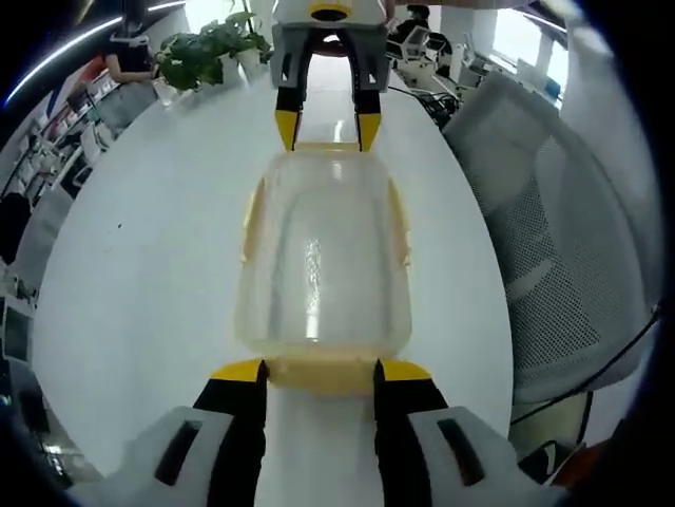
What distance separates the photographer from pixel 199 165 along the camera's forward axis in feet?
1.05

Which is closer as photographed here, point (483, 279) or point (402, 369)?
point (402, 369)

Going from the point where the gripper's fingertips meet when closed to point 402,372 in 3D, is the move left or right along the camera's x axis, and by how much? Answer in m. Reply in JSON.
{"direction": "right", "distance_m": 0.035}

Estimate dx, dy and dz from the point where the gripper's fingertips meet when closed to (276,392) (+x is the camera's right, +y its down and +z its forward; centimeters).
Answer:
(-4.7, 7.2, 4.5)

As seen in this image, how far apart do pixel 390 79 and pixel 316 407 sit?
703mm

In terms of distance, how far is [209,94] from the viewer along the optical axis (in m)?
0.53

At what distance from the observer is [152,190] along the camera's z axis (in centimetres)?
31.0

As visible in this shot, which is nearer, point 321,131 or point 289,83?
point 289,83

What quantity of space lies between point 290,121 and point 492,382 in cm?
32.1

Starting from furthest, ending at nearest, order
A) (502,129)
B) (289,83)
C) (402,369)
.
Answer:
(502,129) → (289,83) → (402,369)

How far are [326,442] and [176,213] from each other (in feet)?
1.14

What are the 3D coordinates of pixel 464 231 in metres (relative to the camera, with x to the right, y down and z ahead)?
(0.159, -0.029, 0.234)

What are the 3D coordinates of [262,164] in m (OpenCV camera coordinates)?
(-0.104, -0.136, 0.302)

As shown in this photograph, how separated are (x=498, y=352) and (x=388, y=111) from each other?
1.426 feet

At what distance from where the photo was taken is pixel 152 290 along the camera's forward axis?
0.718ft

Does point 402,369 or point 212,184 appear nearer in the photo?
point 402,369

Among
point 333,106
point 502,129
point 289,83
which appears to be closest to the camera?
point 289,83

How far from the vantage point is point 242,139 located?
34.2 centimetres

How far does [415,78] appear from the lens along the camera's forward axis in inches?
83.72

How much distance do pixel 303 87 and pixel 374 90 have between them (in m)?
0.06

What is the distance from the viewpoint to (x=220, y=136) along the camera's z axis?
35.9cm

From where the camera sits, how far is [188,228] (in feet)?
0.85

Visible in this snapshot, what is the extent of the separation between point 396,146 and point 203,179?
12.20 inches

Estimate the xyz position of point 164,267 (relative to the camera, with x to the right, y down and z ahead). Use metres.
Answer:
(-0.221, 0.016, 0.233)

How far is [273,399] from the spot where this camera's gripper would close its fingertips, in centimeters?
10.2

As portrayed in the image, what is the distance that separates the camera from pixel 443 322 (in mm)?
191

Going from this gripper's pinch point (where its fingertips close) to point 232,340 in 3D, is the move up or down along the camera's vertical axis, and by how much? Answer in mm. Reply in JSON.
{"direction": "down", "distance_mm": 32}
